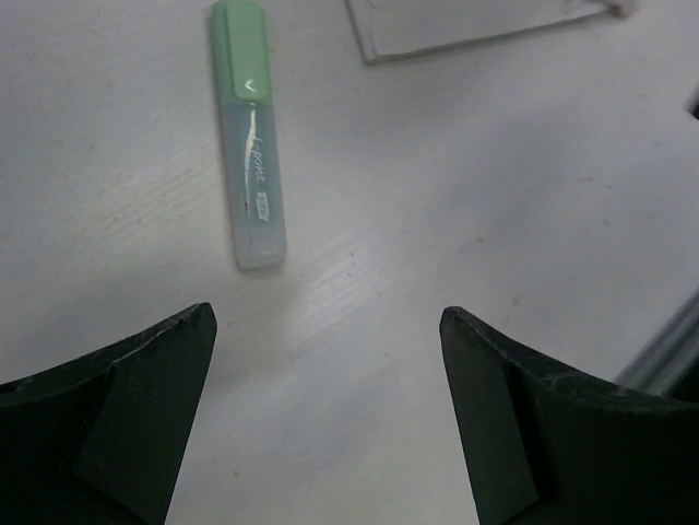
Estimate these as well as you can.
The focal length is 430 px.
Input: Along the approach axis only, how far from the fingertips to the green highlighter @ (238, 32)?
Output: 11.6 centimeters
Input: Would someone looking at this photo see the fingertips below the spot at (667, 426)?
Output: No
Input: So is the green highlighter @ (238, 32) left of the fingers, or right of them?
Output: Left
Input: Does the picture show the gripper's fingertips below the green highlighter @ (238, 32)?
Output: Yes
